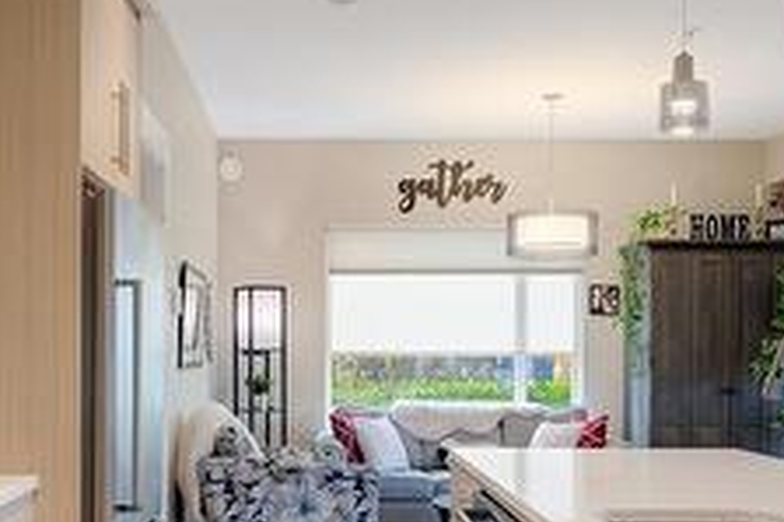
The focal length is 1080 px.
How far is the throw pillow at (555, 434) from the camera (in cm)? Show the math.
Endpoints: (532, 434), (580, 434)
True size ~ 30.0 cm
Apparent size = 580 - 532 = 48 px
Distance from the camera = focal length * true size / apparent size = 1080 * 30.0 / 48 = 675.0 cm
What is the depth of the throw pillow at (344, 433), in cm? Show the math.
Endpoints: (337, 408), (354, 463)
True size ~ 38.6 cm
Apparent size = sqrt((354 - 337)**2 + (463 - 408)**2) = 58 px
Distance from the camera = focal length * true size / apparent size = 1080 * 38.6 / 58 = 718.8 cm
